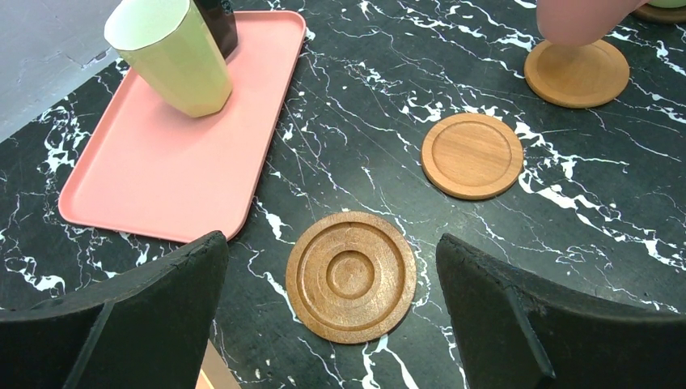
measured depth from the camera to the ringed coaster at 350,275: 11.6 inches
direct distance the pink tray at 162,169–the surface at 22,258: 6.7 inches
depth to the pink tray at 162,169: 14.9 inches
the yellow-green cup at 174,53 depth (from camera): 12.1 inches
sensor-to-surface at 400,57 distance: 15.3 inches
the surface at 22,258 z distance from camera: 14.3 inches
